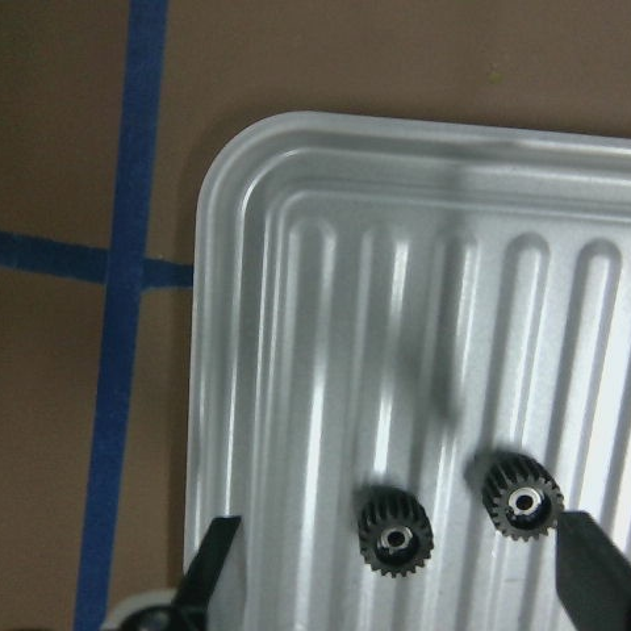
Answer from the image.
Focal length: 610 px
Q1. Quick check: is the small black toothed bearing gear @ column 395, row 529 more than 1.1 cm wide? Format: JSON
A1. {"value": true}

Q2. If the robot picked up the small black toothed bearing gear and carried it over to the ribbed metal tray @ column 426, row 295, would it move up or down in the image? Format: JSON
A2. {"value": "up"}

Q3. Assuming the camera doesn't move, which way should the ribbed metal tray @ column 426, row 295 be pushed sideways so it sits in the horizontal centre of the image? Format: JSON
A3. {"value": "left"}

